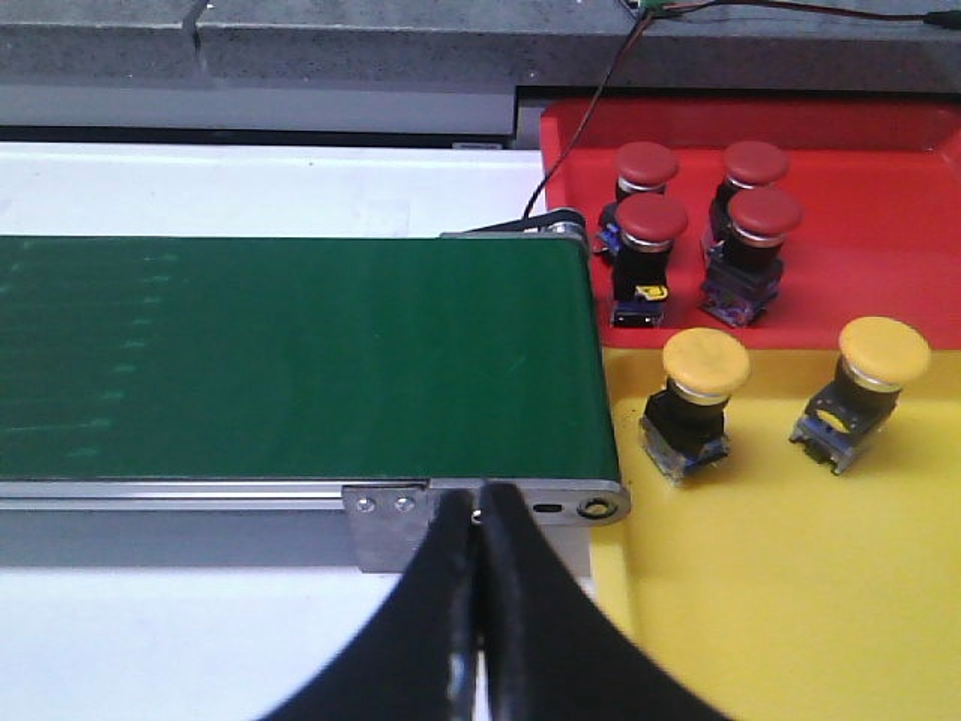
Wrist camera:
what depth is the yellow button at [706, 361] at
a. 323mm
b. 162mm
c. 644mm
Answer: a
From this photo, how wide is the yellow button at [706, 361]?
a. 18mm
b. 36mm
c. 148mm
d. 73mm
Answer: b
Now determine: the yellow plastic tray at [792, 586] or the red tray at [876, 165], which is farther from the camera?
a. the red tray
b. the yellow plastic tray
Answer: a
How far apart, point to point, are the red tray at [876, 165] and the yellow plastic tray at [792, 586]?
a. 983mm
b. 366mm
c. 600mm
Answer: b
